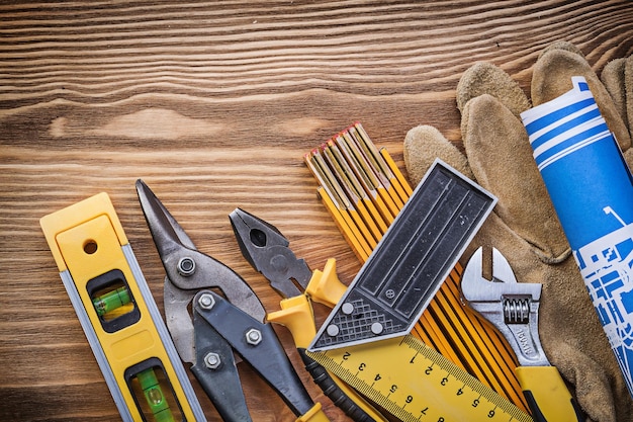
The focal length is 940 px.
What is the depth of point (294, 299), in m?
0.466
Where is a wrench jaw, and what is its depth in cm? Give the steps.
Pixel: (506, 306)
Endpoints: (473, 254), (545, 365)
Apparent size = √((545 - 473)² + (365 - 254)²) = 132 px
Actual size ≈ 6.6 cm
Depth = focal length × actual size / apparent size = 940 × 6.6 / 132 = 47.0 cm
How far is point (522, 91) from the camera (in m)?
0.497
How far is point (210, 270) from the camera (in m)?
0.466
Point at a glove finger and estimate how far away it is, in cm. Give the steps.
Pixel: (511, 175)
Endpoints: (472, 100), (555, 260)
Apparent size = √((555 - 472)² + (260 - 100)²) = 180 px
Actual size ≈ 9.3 cm
Depth = focal length × actual size / apparent size = 940 × 9.3 / 180 = 48.6 cm
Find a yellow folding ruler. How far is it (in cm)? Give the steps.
Pixel: (365, 225)
Endpoints: (327, 142), (525, 411)
Apparent size = √((525 - 327)² + (411 - 142)²) = 334 px
Actual size ≈ 17.1 cm
Depth = focal length × actual size / apparent size = 940 × 17.1 / 334 = 48.1 cm
